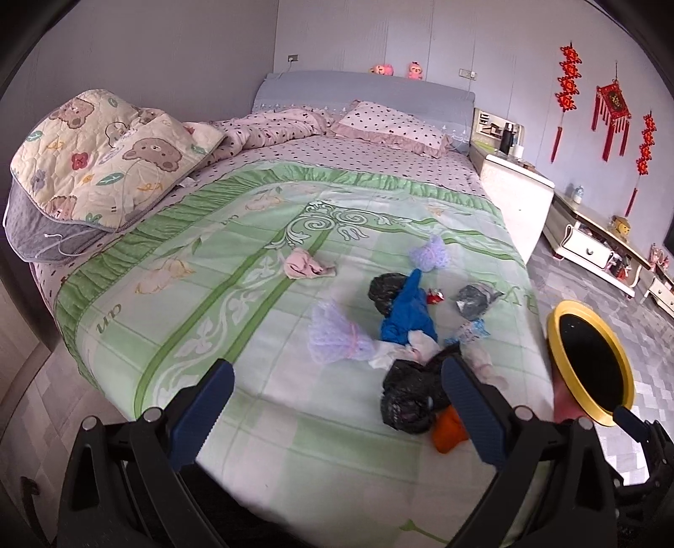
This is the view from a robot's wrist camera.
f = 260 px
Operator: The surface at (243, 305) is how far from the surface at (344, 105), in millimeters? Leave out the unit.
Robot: 2097
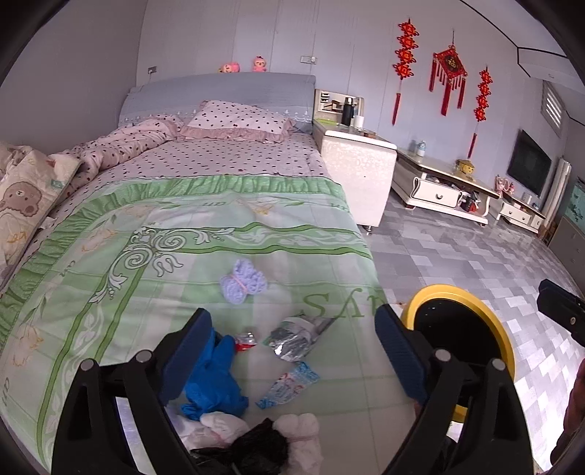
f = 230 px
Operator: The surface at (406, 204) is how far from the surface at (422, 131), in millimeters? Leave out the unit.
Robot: 1027
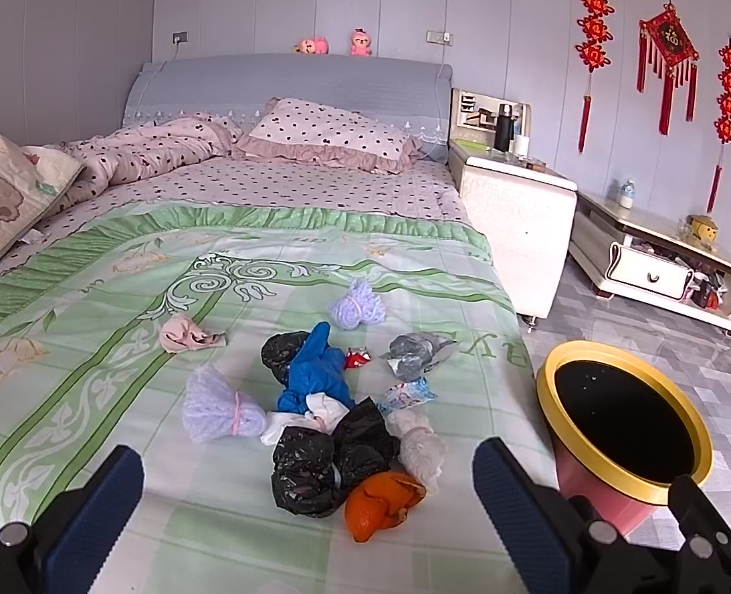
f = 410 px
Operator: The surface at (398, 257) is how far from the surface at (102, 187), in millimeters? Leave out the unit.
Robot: 1064
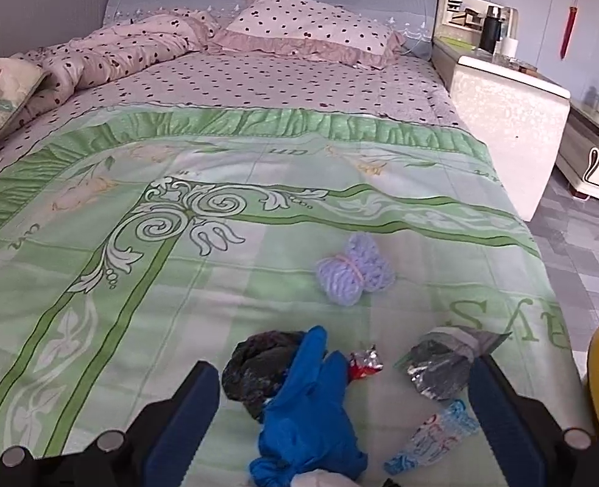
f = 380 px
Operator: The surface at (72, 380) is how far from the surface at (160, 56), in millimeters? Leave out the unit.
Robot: 1485
